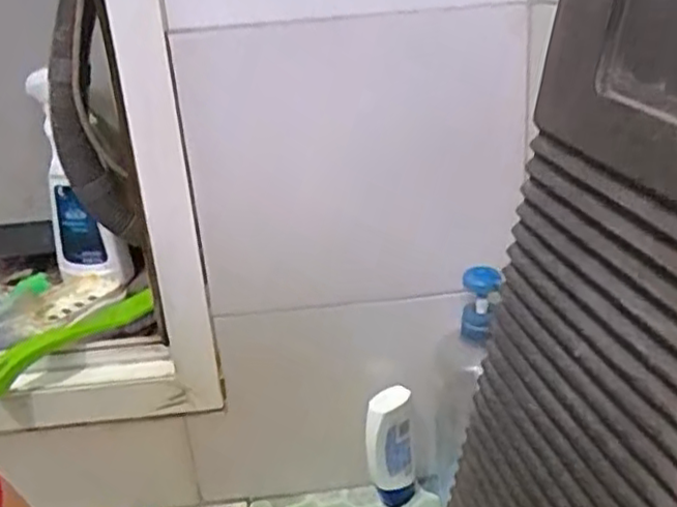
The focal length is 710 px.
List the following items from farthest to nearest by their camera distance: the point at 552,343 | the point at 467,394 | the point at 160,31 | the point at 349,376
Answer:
the point at 349,376, the point at 467,394, the point at 160,31, the point at 552,343

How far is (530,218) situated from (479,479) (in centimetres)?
18.1

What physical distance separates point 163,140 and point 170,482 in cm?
34.9

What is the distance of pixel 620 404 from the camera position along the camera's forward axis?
328 millimetres

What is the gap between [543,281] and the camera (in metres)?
0.394

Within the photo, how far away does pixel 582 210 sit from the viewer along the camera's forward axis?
0.361m

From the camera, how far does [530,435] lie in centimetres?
41.0

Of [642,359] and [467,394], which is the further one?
[467,394]

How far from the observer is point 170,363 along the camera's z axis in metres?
0.680

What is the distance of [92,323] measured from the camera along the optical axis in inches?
30.14

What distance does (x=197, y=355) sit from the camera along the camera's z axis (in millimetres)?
662

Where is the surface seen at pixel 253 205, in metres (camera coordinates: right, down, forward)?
(-0.076, -0.043, 0.635)

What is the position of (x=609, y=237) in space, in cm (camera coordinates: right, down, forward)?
(13.0, -0.8, 34.1)

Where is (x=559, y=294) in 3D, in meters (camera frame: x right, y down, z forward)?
(0.117, 0.022, 0.376)

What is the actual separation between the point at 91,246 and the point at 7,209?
13.0 centimetres

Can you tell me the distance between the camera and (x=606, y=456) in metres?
0.338

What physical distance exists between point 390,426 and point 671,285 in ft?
1.339

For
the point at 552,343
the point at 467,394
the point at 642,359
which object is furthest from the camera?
the point at 467,394

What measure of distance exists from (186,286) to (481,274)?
26.1 cm

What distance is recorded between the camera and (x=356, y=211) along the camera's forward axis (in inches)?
25.42

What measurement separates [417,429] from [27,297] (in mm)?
447

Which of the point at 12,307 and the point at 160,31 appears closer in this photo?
the point at 160,31

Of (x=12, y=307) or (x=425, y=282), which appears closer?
(x=425, y=282)
